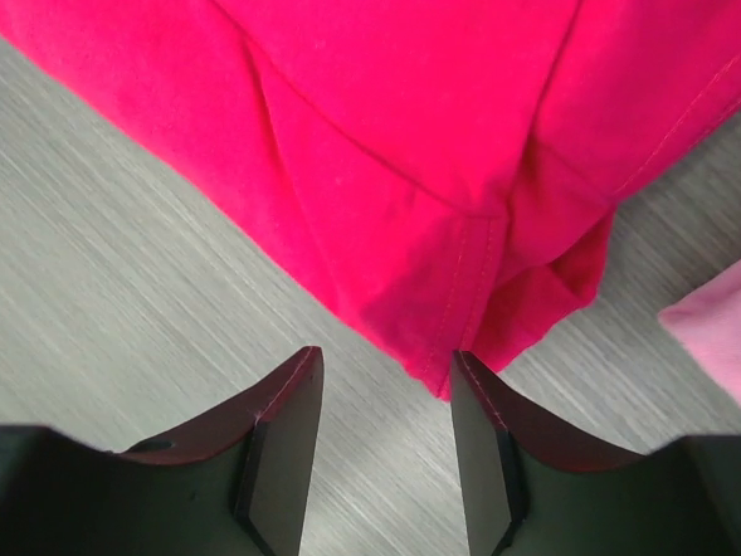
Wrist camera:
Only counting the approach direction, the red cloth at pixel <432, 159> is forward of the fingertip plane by 4.5 centimetres.
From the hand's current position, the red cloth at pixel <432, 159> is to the right.
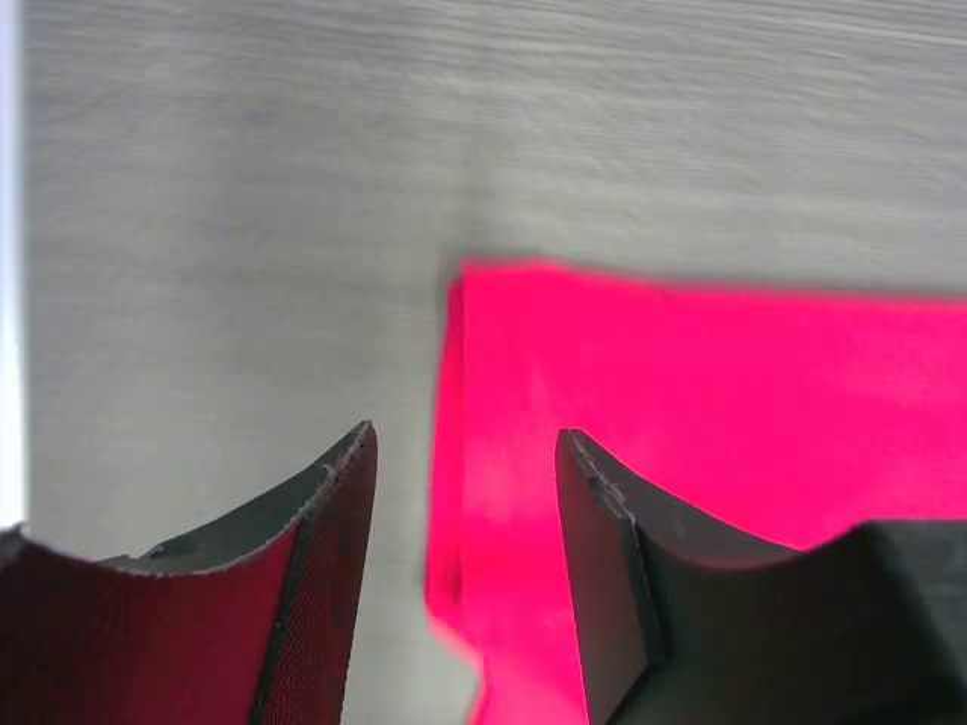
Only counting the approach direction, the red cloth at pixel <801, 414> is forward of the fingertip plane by 6.3 centimetres.
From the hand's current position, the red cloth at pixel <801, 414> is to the right.
